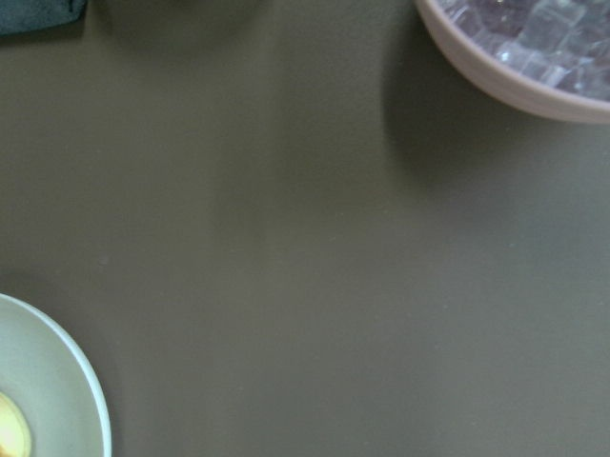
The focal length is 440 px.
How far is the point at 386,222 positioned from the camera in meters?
0.263

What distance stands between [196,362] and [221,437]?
0.049 metres

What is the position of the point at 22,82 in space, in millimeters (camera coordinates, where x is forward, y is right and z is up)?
(315, -204, 104)

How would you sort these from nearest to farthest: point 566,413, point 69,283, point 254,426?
point 566,413
point 254,426
point 69,283

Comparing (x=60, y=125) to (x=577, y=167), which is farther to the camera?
(x=60, y=125)

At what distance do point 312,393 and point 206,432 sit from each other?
0.073 m

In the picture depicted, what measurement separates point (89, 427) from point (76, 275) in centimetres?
9.7

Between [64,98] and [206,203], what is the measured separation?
131mm

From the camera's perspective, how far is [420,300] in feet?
0.845

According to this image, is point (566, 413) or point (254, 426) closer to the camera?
point (566, 413)

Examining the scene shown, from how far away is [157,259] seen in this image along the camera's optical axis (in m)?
0.288

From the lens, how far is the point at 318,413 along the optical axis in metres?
0.265

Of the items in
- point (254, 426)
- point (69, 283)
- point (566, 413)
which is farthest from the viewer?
point (69, 283)

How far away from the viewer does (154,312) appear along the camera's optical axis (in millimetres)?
286

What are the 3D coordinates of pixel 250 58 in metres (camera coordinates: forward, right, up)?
(0.285, -0.036, 0.109)

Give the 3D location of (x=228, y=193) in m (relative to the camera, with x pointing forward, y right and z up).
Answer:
(0.283, -0.050, 0.021)

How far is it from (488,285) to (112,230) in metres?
0.240

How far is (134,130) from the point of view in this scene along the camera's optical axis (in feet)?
0.977

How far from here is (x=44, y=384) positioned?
0.282 meters

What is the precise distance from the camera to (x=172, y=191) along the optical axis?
29.0 centimetres

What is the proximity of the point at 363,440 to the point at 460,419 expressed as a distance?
0.057 m

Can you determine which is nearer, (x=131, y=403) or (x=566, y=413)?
(x=566, y=413)

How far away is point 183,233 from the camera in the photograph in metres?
0.286
